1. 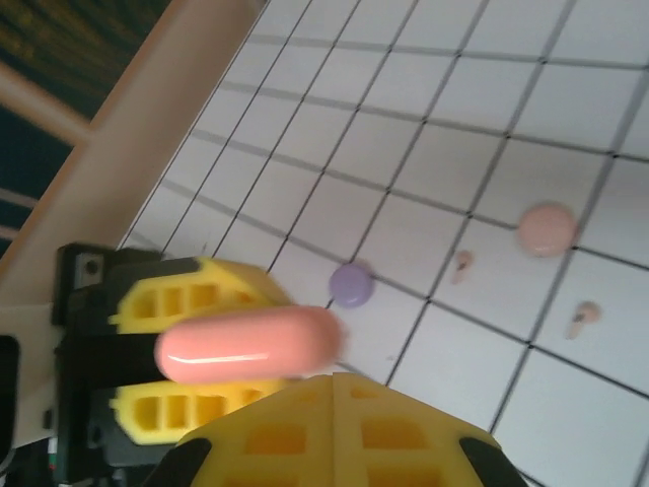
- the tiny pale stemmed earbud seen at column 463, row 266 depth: 40.4 centimeters
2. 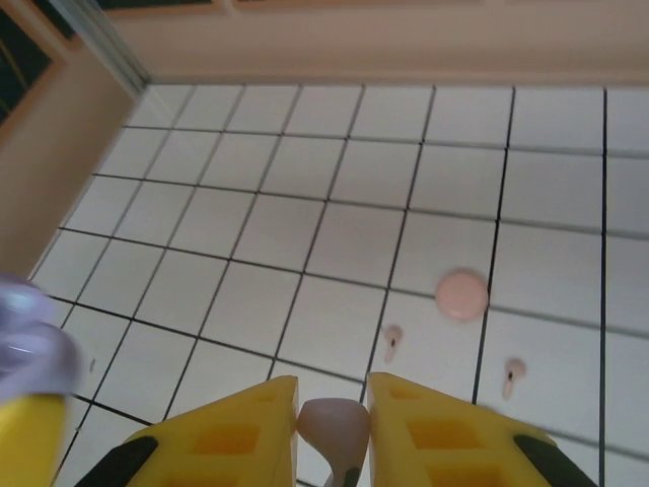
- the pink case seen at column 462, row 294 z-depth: 38.9 centimeters
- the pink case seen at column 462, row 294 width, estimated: 4.9 centimeters
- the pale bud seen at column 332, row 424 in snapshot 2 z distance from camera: 9.0 centimeters
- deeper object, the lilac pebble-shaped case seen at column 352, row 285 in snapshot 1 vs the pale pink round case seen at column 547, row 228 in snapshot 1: The lilac pebble-shaped case
